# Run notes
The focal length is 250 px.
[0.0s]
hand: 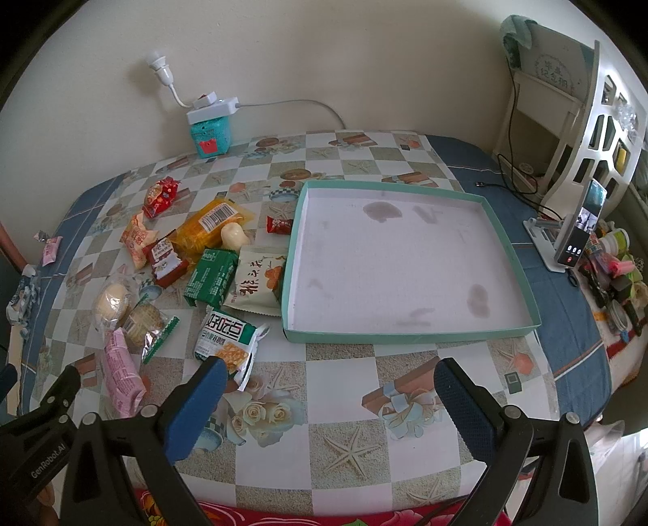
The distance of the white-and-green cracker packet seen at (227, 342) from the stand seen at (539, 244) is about 491 millimetres.
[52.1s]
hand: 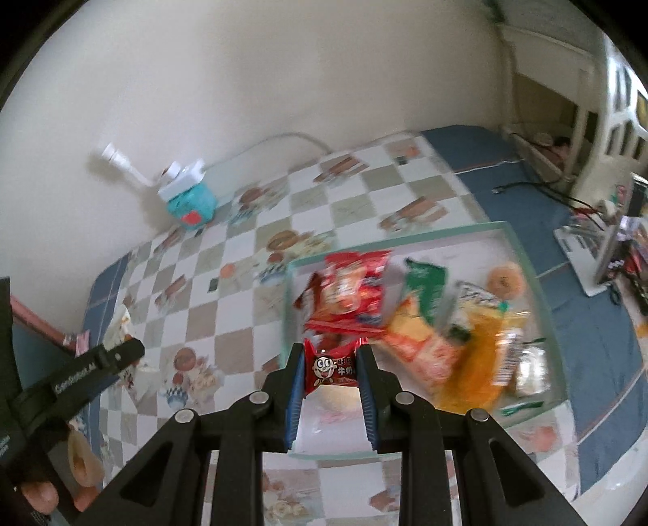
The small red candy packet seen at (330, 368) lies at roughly 110 millimetres from the camera.
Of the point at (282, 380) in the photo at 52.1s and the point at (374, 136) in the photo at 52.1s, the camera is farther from the point at (374, 136) in the photo at 52.1s.
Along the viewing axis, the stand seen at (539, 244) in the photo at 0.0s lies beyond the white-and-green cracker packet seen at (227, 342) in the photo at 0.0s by 104 millimetres.
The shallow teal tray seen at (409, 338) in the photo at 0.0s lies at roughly 224 millimetres from the camera.
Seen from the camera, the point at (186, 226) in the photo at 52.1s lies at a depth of 474 millimetres.
